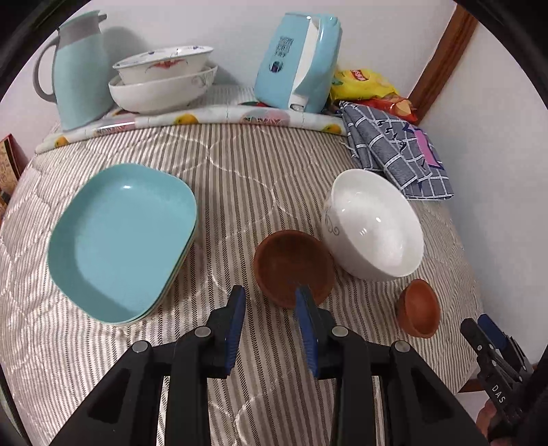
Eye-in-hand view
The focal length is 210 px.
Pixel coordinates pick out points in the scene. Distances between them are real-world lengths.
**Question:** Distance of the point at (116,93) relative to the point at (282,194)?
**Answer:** 29.6 centimeters.

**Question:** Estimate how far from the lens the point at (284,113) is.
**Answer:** 29.5 centimeters.

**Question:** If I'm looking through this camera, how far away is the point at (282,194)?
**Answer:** 24.5 centimeters.

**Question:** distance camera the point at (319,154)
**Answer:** 30.3 centimeters.

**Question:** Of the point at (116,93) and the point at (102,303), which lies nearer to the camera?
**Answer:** The point at (102,303).

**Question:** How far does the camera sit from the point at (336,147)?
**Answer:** 32.5 centimeters.

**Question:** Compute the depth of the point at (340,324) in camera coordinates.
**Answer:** 18.6 centimeters.

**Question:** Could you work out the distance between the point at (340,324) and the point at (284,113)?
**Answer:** 30.7 centimeters.

